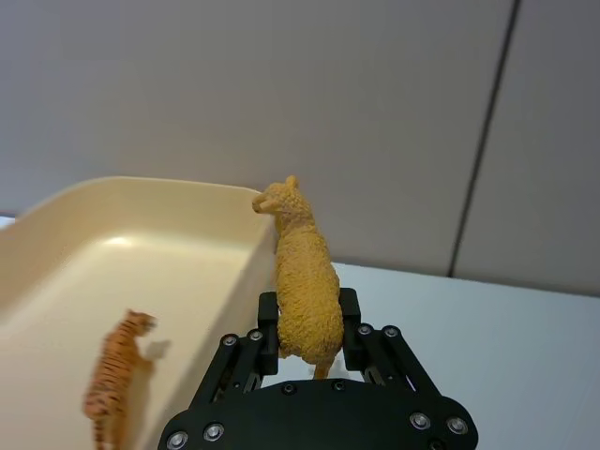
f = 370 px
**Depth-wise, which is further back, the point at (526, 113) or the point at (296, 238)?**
point at (526, 113)

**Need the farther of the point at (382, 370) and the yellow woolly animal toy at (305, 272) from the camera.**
yellow woolly animal toy at (305, 272)

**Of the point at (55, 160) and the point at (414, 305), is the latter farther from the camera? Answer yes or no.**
No.

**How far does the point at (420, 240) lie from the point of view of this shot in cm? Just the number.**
35.9

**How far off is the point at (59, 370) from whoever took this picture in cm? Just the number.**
31.7

